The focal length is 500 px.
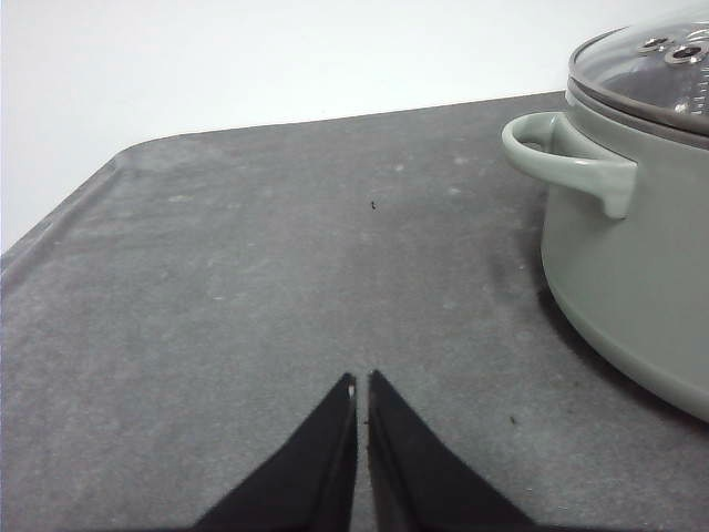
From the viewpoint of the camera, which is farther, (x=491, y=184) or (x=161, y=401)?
(x=491, y=184)

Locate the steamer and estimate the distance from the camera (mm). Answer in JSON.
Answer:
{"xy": [626, 244], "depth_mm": 212}

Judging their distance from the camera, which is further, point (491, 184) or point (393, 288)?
point (491, 184)

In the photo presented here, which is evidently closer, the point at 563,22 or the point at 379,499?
the point at 379,499

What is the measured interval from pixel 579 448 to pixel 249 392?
174mm

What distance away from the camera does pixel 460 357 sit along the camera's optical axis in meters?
0.291

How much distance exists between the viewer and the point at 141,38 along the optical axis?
65.9 cm

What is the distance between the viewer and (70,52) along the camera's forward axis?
66.4 centimetres

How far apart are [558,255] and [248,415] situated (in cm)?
18.8

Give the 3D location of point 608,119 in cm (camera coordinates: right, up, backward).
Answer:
(9.9, 6.0, -20.9)

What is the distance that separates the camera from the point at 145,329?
1.140 ft

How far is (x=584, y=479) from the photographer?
22.0cm

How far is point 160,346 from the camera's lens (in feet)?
1.087

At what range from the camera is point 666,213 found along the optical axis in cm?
19.2

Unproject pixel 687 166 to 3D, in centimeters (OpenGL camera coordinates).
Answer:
(11.3, 3.5, -18.0)

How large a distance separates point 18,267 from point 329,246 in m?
0.275

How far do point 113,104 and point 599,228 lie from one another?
0.694 meters

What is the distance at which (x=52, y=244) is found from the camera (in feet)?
1.561
